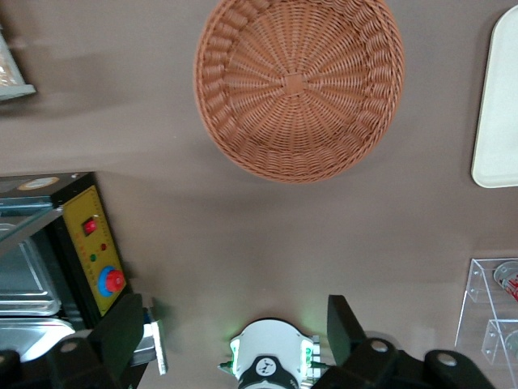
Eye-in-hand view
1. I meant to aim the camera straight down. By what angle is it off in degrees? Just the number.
24
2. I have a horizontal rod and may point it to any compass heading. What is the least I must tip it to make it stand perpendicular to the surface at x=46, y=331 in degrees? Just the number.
84
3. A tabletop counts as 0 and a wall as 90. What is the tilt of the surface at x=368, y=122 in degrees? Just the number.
57
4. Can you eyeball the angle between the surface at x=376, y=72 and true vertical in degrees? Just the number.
34
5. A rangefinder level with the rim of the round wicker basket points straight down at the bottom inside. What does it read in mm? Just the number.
45
